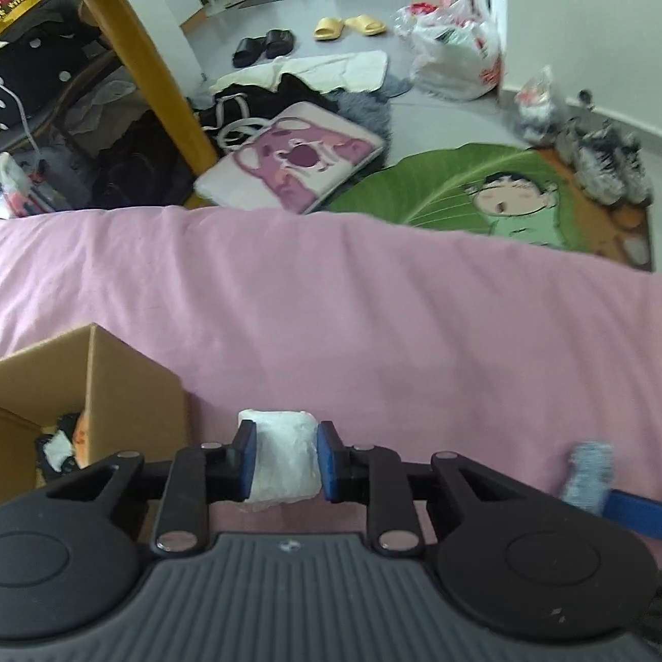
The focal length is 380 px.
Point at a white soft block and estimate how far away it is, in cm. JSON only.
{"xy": [287, 474], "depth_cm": 13.1}
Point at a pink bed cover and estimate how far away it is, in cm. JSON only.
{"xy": [500, 352], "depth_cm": 18.0}
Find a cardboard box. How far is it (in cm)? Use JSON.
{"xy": [132, 401], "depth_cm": 16.8}
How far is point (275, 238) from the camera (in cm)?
24.7
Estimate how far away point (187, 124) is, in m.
0.729
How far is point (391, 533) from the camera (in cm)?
6.2
